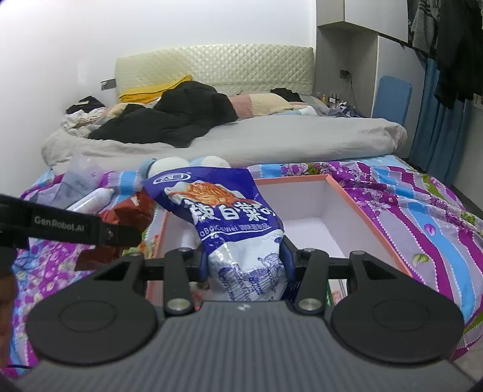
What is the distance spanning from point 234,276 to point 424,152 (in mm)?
2607

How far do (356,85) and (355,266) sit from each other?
89.19 inches

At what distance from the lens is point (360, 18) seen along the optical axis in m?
1.226

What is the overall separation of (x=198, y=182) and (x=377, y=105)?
199.8 centimetres

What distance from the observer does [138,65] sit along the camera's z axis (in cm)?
161.5

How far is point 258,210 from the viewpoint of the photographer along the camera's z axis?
0.148 metres

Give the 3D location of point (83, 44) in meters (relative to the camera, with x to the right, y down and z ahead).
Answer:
(-1.584, -1.402, 1.417)

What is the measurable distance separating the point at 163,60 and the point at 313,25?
1.451 metres

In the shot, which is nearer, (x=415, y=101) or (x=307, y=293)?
(x=307, y=293)

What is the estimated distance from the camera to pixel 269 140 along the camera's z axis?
80.0 cm

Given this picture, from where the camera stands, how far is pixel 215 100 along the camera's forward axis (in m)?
0.938

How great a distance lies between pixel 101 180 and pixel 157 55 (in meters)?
1.554

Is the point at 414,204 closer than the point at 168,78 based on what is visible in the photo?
Yes

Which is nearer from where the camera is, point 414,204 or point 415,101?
point 414,204

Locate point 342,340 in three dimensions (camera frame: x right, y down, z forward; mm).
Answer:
(23, 37, 41)

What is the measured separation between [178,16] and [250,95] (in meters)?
1.200

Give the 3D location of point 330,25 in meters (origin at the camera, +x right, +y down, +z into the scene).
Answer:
(0.752, -1.437, 1.509)

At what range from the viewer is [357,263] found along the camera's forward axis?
0.258ft

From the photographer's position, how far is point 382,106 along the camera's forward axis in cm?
154.8

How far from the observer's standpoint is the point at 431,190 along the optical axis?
0.619 meters

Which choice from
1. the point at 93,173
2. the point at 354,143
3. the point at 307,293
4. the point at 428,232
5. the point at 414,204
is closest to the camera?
the point at 307,293

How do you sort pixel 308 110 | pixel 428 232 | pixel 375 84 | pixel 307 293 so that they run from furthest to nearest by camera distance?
pixel 375 84
pixel 308 110
pixel 428 232
pixel 307 293

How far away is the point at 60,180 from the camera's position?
61.3 centimetres
